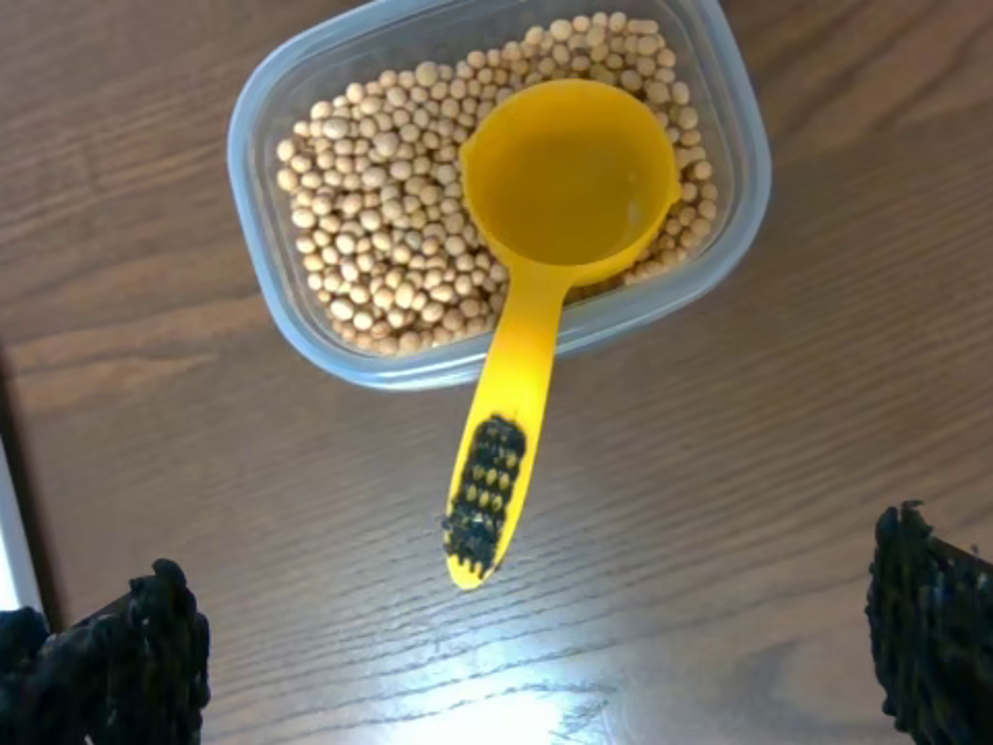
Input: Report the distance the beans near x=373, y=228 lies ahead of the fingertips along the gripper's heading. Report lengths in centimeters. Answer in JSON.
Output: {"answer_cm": 15}
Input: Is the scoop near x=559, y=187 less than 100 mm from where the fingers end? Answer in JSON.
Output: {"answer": false}
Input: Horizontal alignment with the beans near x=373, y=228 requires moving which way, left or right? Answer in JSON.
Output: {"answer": "left"}
